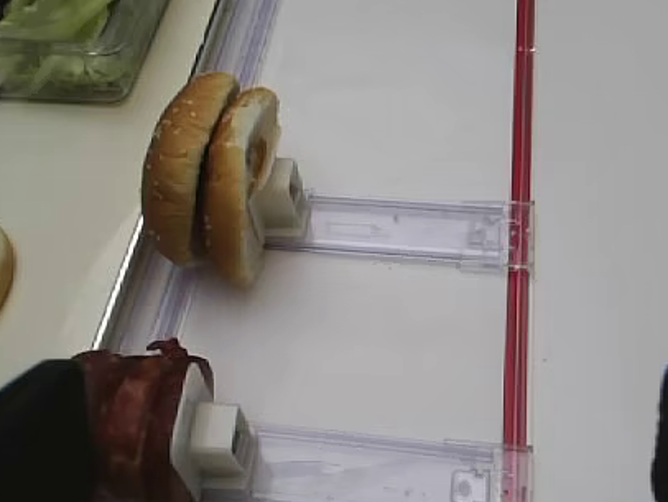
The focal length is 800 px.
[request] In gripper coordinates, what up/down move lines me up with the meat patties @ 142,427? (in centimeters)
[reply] 8.7 centimeters down.
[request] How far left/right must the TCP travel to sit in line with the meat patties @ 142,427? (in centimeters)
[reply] 7.3 centimeters to the left.
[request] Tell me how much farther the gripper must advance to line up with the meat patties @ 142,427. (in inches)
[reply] 4.5 inches.
